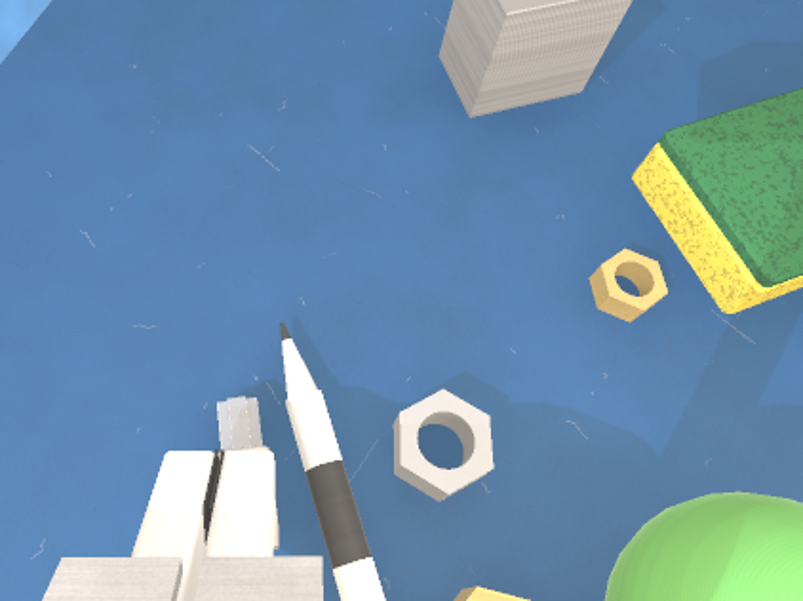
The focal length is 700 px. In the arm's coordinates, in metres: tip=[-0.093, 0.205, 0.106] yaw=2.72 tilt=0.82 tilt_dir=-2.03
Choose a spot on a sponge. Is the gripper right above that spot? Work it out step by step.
Sponge: at (760, 193)
Where the gripper would land if lowered vertically: (226, 494)
Gap right in the picture ≈ 0.164 m
Gap up in the picture ≈ 0.089 m
Picture right, in the arm's axes = (cos(yaw), sin(yaw)) = (cos(2.72), sin(2.72)) = (-0.912, 0.409)
Picture up, in the arm's axes = (-sin(yaw), cos(yaw)) = (-0.409, -0.912)
Move = gap right * picture right + gap up * picture up = 0.164 * (-0.912, 0.409) + 0.089 * (-0.409, -0.912) = (-0.186, -0.014) m
Goal = tip + move = (-0.093, 0.205) + (-0.186, -0.014) = (-0.279, 0.191) m
Length of the move = sqrt((-0.186)^2 + (-0.014)^2) = 0.187 m
Lined up (within 0.02 m)? 0.187 >= 0.02, so no
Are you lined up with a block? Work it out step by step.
Block: at (533, 18)
Where the gripper would land if lowered vertically: (226, 494)
Gap right in the picture ≈ 0.093 m
Gap up in the picture ≈ 0.142 m
Picture right, in the arm's axes = (cos(yaw), sin(yaw)) = (cos(2.72), sin(2.72)) = (-0.912, 0.409)
Picture up, in the arm's axes = (-sin(yaw), cos(yaw)) = (-0.409, -0.912)
Move = gap right * picture right + gap up * picture up = 0.093 * (-0.912, 0.409) + 0.142 * (-0.409, -0.912) = (-0.143, -0.091) m
Goal = tip + move = (-0.093, 0.205) + (-0.143, -0.091) = (-0.236, 0.114) m
Length of the move = sqrt((-0.143)^2 + (-0.091)^2) = 0.169 m
Lined up (within 0.02 m)? 0.169 >= 0.02, so no
